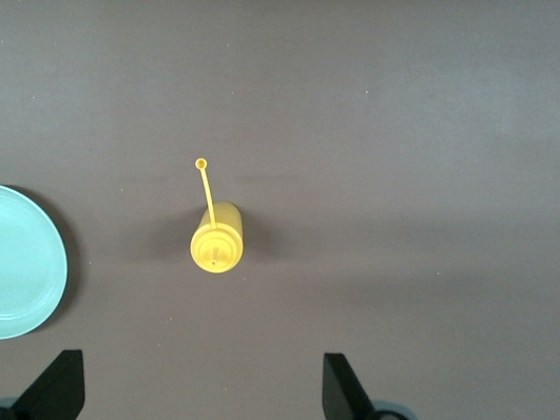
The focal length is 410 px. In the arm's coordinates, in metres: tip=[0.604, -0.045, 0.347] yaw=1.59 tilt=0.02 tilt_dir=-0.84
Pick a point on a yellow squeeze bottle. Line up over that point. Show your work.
Yellow squeeze bottle: pixel (217, 236)
Going straight down, the gripper lands at: (222, 252)
Error right in the picture ≈ -0.005 m
Error up in the picture ≈ 0.014 m
Picture right, in the arm's axes = (cos(yaw), sin(yaw)) = (cos(1.59), sin(1.59)) = (-0.019, 1.000)
Picture up, in the arm's axes = (-sin(yaw), cos(yaw)) = (-1.000, -0.019)
Move = error right · picture right + error up · picture up = -0.005 · (-0.019, 1.000) + 0.014 · (-1.000, -0.019) = (-0.014, -0.005) m
New position = tip + move = (0.604, -0.045) + (-0.014, -0.005) = (0.590, -0.050) m
Distance to move = √((-0.014)² + (-0.005)²) = 0.015 m
Lined up already (within 0.02 m)? 0.015 < 0.02, so yes
